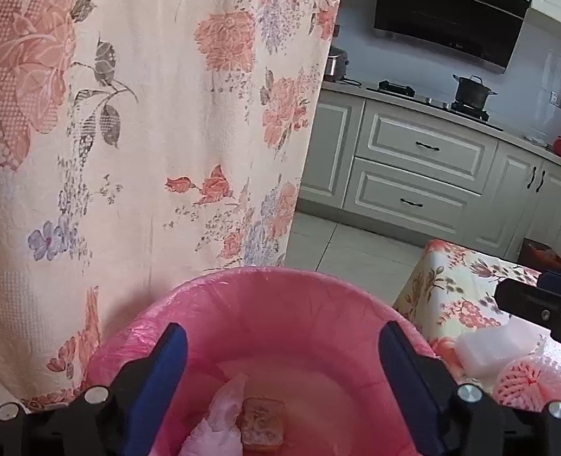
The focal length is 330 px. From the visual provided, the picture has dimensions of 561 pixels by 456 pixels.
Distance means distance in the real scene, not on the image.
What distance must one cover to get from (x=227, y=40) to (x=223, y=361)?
13.06 inches

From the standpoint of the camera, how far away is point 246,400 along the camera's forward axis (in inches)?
13.93

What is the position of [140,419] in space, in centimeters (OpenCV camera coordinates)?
(-3.7, 4.9, 7.1)

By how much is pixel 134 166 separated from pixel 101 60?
0.09 m

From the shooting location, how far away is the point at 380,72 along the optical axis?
1955mm

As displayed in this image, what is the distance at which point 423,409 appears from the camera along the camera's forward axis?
0.07m

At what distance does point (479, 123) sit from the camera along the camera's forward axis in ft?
4.69

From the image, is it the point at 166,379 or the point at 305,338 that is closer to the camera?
the point at 166,379

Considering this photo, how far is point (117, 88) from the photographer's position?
19.8 centimetres

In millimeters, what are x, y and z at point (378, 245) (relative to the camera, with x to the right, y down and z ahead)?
(534, 95, 1779)

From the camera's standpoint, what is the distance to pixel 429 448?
0.212ft

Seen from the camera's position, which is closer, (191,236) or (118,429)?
(118,429)

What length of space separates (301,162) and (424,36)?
1.72 meters

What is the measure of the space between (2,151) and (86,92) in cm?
8.5

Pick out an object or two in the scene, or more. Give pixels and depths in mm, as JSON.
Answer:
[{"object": "pink-lined bin", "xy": [311, 299], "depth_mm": 323}, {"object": "crumpled tissue", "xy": [214, 440], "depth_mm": 288}]

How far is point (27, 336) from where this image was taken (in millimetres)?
131

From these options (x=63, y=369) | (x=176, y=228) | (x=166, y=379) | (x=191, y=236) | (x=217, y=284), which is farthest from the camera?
(x=191, y=236)

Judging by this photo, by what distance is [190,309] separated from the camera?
11.14 inches
